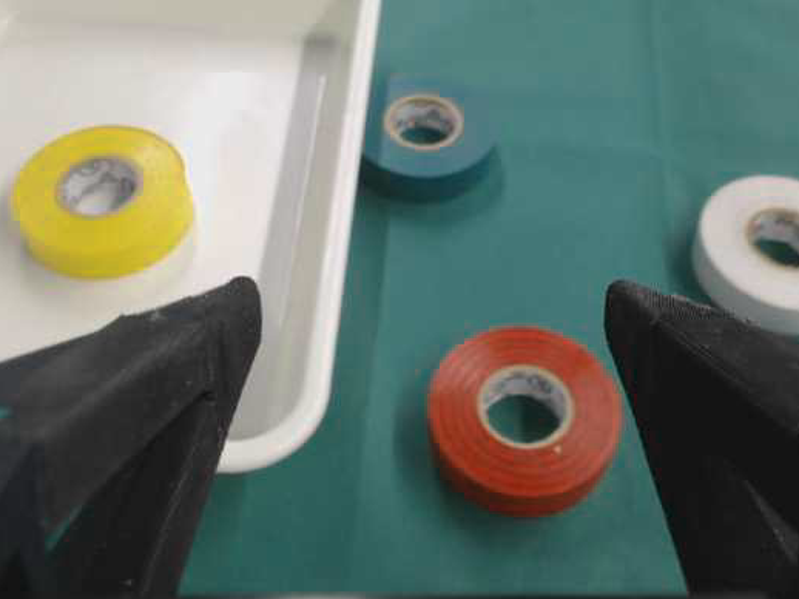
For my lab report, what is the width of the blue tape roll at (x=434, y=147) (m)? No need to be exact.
0.05 m

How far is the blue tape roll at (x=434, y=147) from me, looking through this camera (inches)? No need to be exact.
18 in

